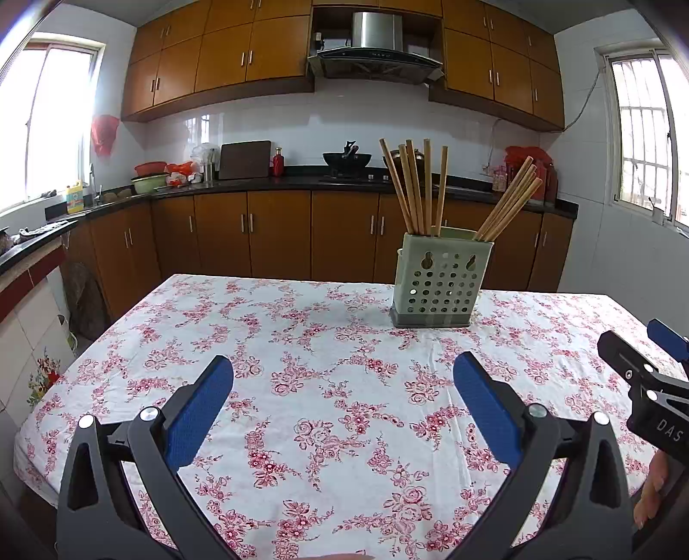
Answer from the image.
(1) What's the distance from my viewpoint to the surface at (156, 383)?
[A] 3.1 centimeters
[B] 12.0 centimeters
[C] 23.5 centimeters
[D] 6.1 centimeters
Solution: C
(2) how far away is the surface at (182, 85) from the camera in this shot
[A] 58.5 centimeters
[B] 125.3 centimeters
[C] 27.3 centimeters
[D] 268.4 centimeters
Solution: B
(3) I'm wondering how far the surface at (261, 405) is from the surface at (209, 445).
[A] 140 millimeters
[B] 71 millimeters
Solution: B
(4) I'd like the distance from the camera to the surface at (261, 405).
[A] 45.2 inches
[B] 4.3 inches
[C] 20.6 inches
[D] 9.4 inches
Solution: D
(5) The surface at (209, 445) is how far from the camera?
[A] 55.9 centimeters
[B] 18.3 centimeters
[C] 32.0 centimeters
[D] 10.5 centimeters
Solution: B
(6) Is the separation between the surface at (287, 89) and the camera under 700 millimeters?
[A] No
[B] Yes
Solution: A
